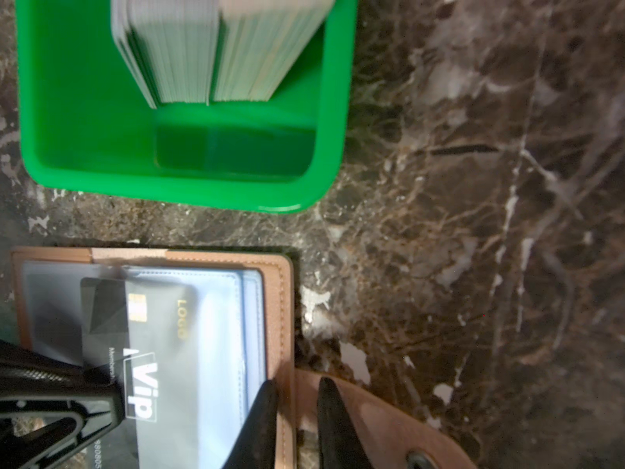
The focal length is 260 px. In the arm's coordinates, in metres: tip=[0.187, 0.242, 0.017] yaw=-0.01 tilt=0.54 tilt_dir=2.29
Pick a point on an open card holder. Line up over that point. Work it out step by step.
Open card holder: pixel (284, 324)
Going straight down, the gripper lands at: (294, 389)
Error right in the image ≈ -0.003 m
Error up in the image ≈ 0.023 m
Image right, in the arm's axes = (cos(yaw), sin(yaw)) = (cos(-0.01), sin(-0.01)) = (1.000, -0.010)
Image up, in the arm's axes = (-sin(yaw), cos(yaw)) = (0.010, 1.000)
Move = error right · image right + error up · image up = -0.003 · (1.000, -0.010) + 0.023 · (0.010, 1.000) = (-0.003, 0.023) m
Goal = tip + move = (0.187, 0.242) + (-0.003, 0.023) = (0.184, 0.265) m
Distance to move = √((-0.003)² + 0.023²) = 0.023 m
Lined up to begin with (within 0.02 m)? 0.023 ≥ 0.02, so no
